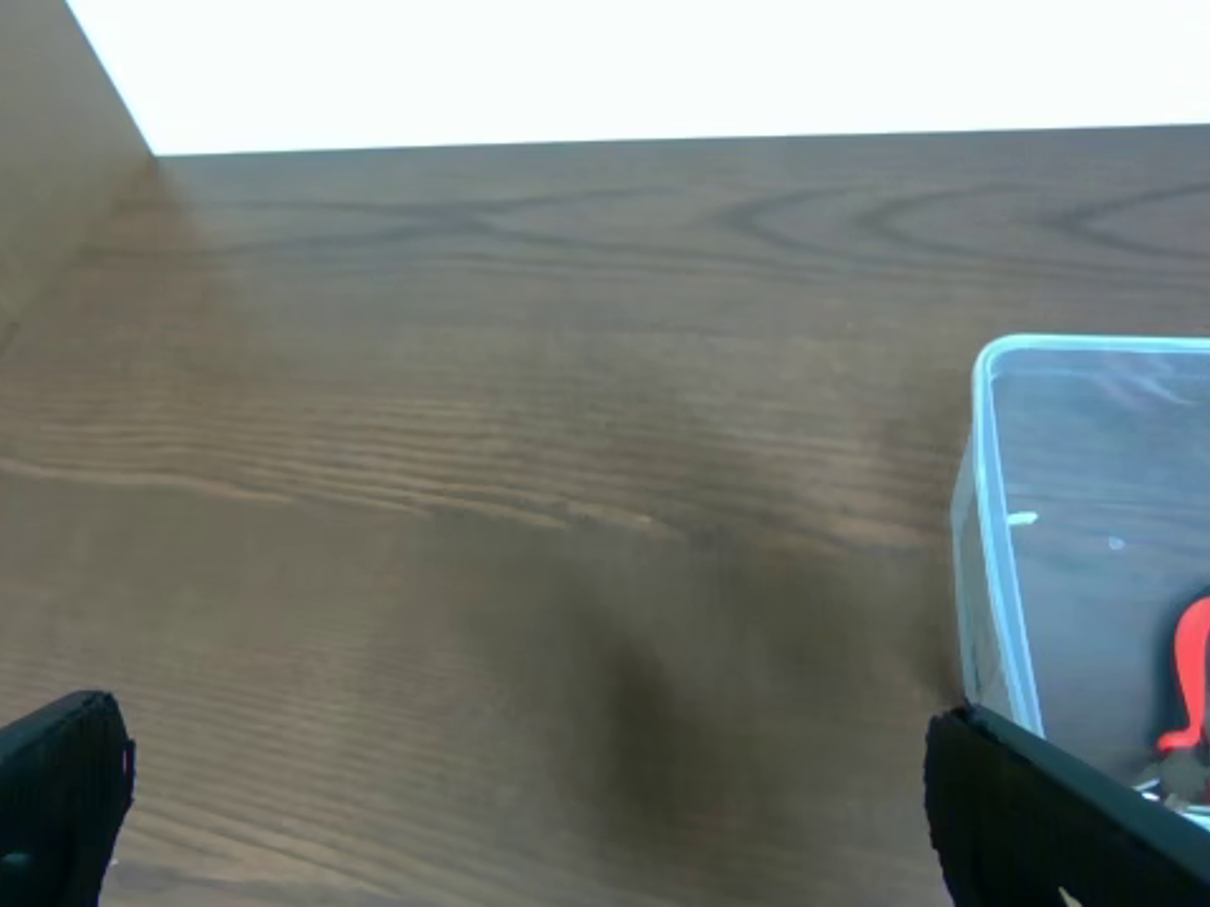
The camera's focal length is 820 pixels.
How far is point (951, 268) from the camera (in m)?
0.488
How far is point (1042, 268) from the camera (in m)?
0.476
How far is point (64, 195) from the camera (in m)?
0.648
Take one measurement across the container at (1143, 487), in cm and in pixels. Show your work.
Physical size ≈ 16.7 cm
Edges: (1140, 338), (1140, 772)
Apparent size = 772 - 338 = 434 px
